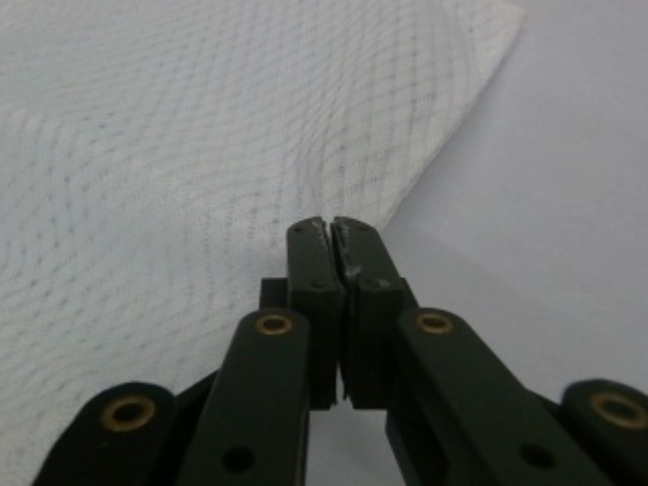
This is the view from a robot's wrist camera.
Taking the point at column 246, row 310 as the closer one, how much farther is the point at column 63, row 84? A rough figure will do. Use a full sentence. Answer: The additional distance from the camera to the point at column 63, row 84, beyond the point at column 246, row 310, is 5 cm.
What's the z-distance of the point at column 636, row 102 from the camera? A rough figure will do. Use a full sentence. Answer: The distance between the lens and the point at column 636, row 102 is 16 cm.
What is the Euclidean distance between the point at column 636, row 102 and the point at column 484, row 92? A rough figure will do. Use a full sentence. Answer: Going straight from the point at column 636, row 102 to the point at column 484, row 92 covers 5 cm.
